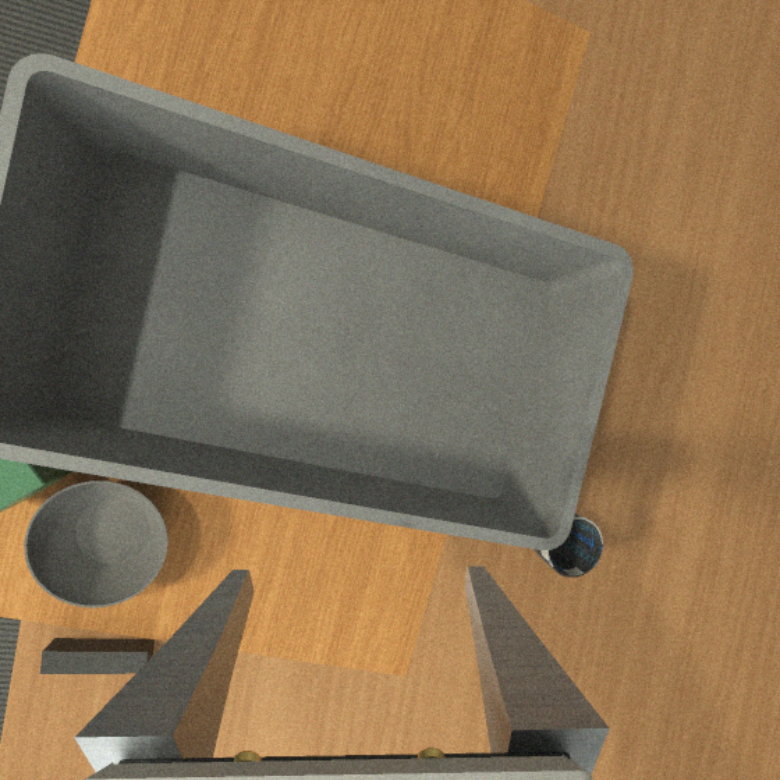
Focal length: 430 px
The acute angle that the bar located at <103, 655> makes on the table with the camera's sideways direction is 8°.
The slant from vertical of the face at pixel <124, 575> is 44°.
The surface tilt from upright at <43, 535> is 34°.
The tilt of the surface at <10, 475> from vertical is 90°.
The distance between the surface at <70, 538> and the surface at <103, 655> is 8.4 cm.
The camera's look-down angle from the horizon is 79°.
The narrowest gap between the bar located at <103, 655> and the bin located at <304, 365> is 14.3 cm.
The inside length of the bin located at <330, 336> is 33.2 cm.
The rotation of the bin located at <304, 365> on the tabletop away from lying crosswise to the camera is 14°.
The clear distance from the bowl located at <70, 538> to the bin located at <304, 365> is 2.4 cm.
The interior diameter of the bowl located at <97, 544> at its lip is 8.1 cm.
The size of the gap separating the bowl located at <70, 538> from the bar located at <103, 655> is 4.1 cm.
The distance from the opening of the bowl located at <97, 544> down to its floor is 2.3 cm.
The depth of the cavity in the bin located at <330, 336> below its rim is 8.2 cm.
